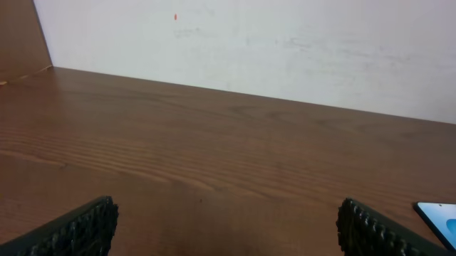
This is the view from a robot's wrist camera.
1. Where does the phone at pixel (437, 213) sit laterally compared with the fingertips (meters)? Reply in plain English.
The lateral offset of the phone at pixel (437, 213) from the gripper fingertips is 0.283 m right.
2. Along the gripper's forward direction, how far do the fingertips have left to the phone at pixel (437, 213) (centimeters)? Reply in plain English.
Depth-wise, along the approach, the phone at pixel (437, 213) lies in front of the fingers by 15.8 cm.
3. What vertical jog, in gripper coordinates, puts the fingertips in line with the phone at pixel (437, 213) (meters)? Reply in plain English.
For the arm to point straight at the phone at pixel (437, 213), its up/down shift in the tool frame is 0.170 m down.
